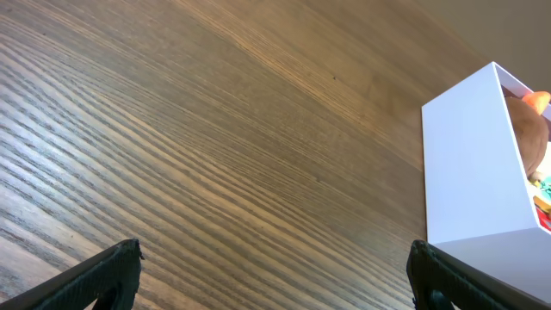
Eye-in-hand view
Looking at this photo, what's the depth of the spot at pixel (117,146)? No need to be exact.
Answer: roughly 19 cm
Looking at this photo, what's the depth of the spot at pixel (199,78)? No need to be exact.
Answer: roughly 24 cm
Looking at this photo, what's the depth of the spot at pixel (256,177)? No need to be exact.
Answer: roughly 22 cm
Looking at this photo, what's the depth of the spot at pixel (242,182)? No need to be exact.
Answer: roughly 21 cm
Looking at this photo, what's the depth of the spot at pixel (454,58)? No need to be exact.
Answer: roughly 49 cm
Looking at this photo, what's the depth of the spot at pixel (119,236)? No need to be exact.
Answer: roughly 17 cm
